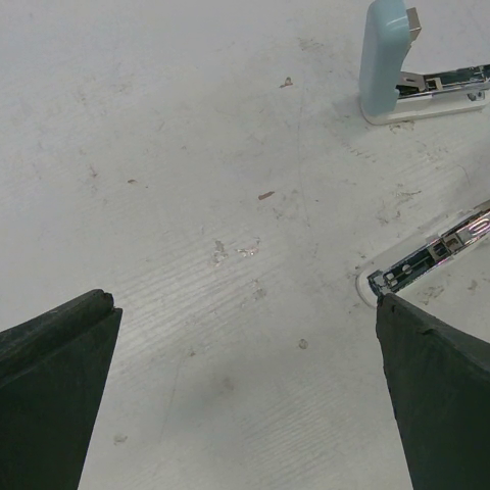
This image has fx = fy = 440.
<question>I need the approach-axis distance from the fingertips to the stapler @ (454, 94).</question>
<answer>approximately 22.6 cm</answer>
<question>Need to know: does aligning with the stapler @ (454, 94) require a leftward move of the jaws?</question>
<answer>no</answer>
